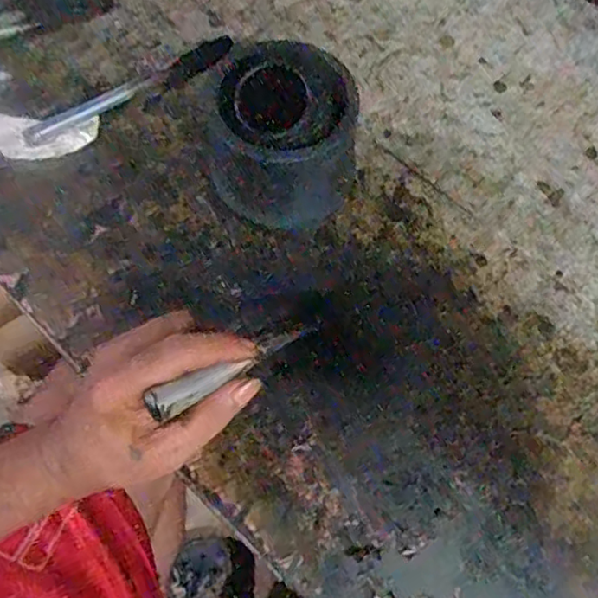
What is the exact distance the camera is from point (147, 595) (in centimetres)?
48.9

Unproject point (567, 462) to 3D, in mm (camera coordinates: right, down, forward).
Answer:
(185, 113, 398)

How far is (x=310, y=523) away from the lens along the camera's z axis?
0.39 meters

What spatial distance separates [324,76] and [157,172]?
15.2 centimetres

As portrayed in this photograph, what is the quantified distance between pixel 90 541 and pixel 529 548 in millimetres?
322

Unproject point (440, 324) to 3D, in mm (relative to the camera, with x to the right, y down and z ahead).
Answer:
(105, 19, 434)

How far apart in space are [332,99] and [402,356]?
200mm

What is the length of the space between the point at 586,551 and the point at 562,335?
14.8 cm

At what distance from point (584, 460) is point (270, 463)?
215 mm

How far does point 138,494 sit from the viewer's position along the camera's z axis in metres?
0.53

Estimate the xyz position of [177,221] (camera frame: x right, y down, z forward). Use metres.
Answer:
(-0.092, -0.060, 0.466)

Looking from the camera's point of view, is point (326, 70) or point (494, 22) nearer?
point (326, 70)

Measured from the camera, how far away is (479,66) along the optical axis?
524mm

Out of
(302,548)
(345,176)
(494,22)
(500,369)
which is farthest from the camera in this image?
(494,22)

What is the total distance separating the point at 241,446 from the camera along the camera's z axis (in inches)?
15.93

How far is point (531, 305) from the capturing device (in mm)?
441

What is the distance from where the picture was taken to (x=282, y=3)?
0.55 metres

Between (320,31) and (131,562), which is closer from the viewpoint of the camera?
(131,562)

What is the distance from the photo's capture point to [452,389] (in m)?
0.42

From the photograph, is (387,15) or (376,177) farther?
(387,15)

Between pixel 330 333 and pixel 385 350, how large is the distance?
4.2 centimetres

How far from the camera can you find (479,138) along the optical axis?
19.40 inches

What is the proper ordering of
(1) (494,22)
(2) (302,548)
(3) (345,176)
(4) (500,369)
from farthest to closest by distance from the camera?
(1) (494,22), (3) (345,176), (4) (500,369), (2) (302,548)
